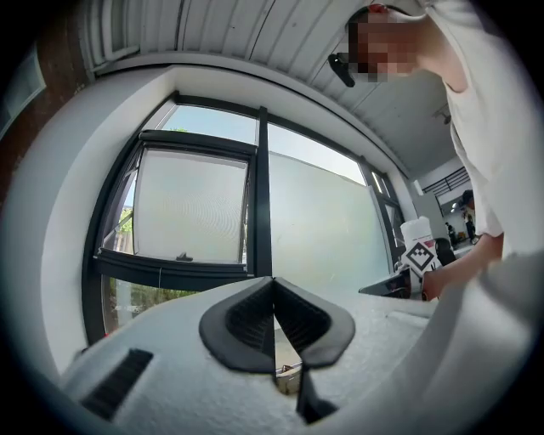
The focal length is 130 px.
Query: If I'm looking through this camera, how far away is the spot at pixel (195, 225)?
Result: About 76 cm.
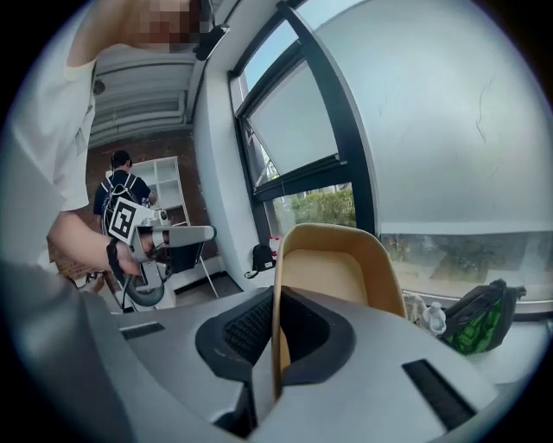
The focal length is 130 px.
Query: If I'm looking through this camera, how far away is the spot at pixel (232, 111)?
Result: About 104 cm.
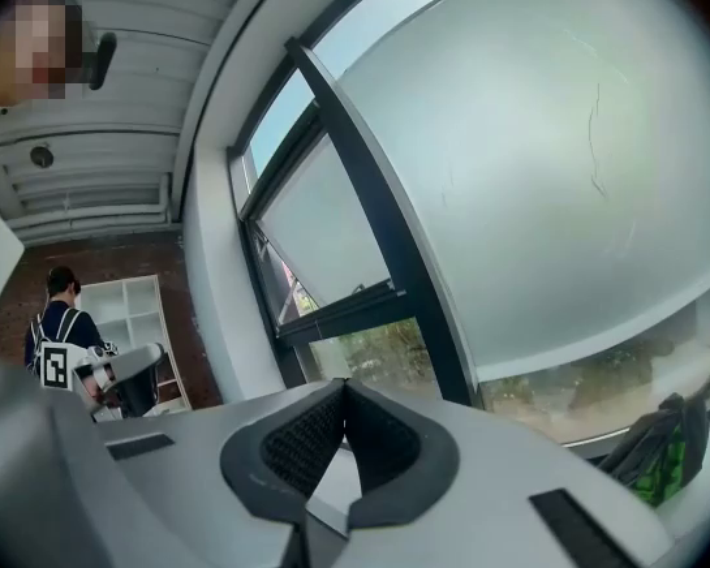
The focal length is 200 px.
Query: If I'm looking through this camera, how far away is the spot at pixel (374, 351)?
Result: About 79 cm.
